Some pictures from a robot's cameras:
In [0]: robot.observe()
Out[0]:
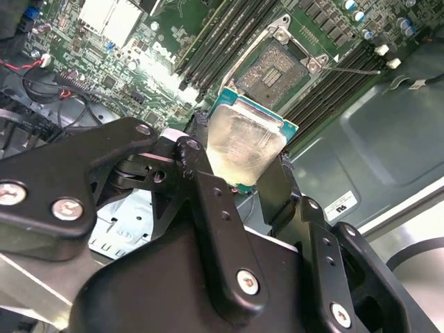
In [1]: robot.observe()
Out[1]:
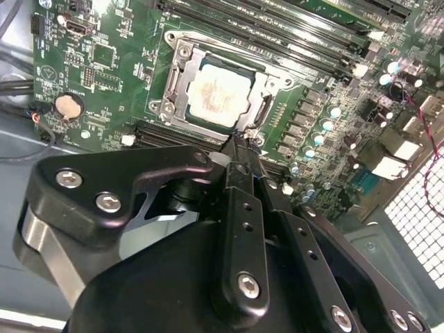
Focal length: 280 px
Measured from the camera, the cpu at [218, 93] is 0.212 metres away.
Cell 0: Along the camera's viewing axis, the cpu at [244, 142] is 0.144 metres out.
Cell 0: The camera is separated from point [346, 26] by 0.258 metres.
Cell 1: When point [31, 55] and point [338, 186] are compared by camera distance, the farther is point [338, 186].
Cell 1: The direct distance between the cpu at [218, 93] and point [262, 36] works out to 0.051 metres.
